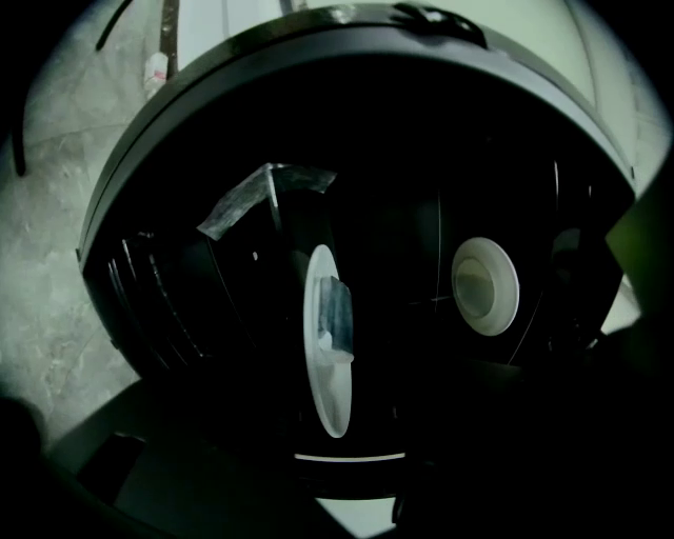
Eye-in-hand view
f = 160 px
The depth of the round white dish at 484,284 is 6.8 in.
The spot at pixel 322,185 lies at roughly 4.3 in from the camera.
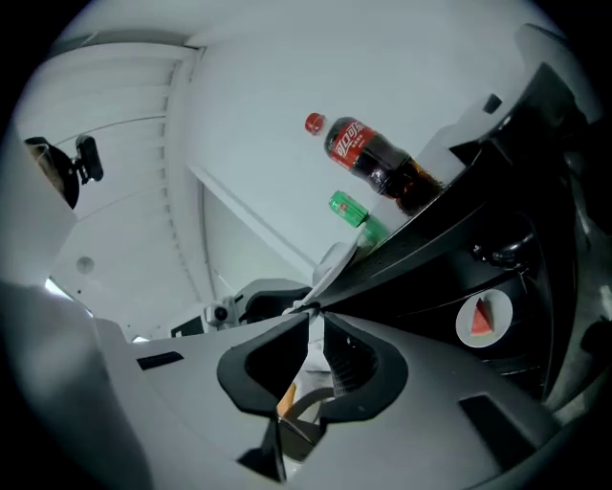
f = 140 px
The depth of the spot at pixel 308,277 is 30.9 in.
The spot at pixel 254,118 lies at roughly 20.0 in from the camera.
